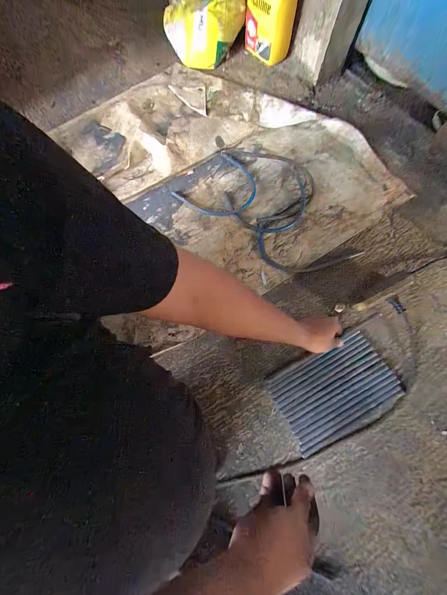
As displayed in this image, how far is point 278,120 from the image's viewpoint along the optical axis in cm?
81.0

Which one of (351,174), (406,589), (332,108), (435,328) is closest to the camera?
(406,589)

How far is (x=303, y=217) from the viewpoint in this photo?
0.704 meters

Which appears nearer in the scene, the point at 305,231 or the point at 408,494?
the point at 408,494

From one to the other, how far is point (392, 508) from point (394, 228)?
687 millimetres

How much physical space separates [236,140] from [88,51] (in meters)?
0.816

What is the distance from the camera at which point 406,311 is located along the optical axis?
0.606 meters

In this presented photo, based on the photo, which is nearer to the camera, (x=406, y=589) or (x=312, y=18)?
(x=406, y=589)

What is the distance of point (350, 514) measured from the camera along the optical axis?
0.482m

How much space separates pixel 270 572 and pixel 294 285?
1.778ft

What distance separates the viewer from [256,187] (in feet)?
2.443

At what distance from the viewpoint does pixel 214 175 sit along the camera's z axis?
2.522 ft

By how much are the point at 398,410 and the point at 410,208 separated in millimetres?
581

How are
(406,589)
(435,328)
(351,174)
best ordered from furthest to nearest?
(351,174), (435,328), (406,589)

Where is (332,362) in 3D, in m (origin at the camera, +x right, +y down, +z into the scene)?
(0.265, 0.158, 0.570)

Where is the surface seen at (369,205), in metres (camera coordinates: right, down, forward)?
(0.442, -0.280, 0.712)

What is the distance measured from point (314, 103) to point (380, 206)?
0.455 m

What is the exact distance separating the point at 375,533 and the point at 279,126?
1.129 meters

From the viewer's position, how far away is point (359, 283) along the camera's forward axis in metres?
0.632

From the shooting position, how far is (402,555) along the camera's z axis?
462mm

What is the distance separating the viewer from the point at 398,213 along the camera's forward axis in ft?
2.316

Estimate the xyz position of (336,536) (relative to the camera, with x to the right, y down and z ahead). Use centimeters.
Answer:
(22.7, 48.0, 47.1)

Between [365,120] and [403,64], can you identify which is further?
[365,120]
